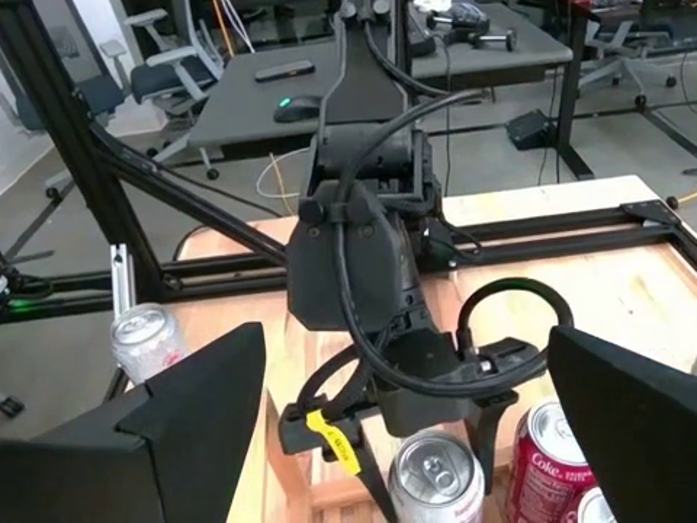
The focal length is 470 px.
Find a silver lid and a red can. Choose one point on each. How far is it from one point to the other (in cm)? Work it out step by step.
Silver lid: at (434, 467), depth ≈ 31.8 cm
Red can: at (551, 474), depth ≈ 31.0 cm
Offset across the image ≈ 7.6 cm
Depth offset = 31.8 - 31.0 = 0.8 cm
Straight-line distance = √(offset across the image² + depth offset²) = √(7.6² + 0.8²) = 7.6 cm
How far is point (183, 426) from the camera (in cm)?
6.7
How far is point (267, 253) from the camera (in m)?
0.62
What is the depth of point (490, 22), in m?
1.06
